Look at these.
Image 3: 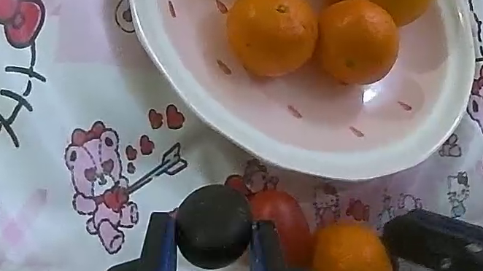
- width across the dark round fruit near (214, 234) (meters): 0.020
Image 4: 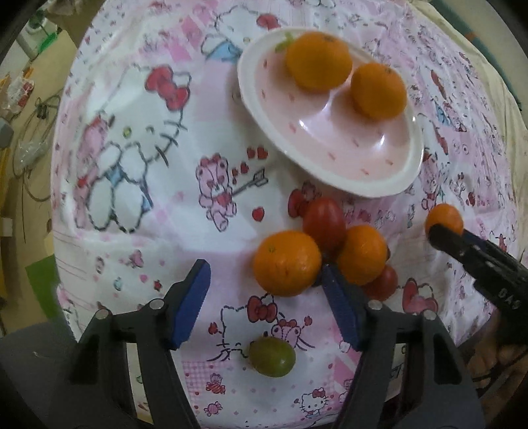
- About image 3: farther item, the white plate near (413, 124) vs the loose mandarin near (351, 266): white plate
